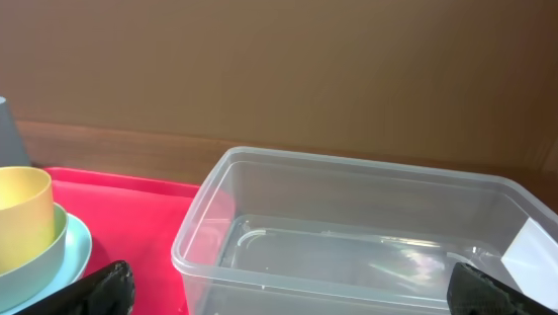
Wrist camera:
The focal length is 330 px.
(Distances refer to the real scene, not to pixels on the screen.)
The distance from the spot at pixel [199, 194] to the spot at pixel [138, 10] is 0.409 metres.
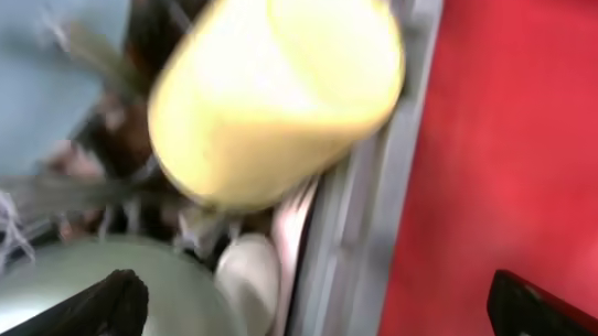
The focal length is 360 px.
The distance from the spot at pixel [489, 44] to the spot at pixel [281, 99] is 0.203 metres.
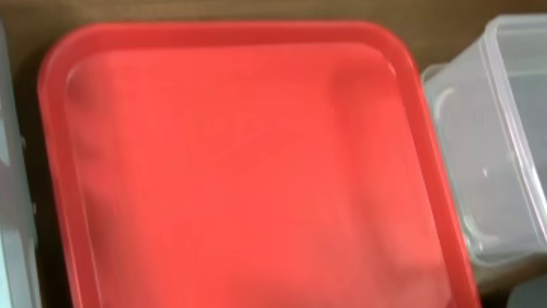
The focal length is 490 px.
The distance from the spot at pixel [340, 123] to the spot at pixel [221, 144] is 0.104 metres.
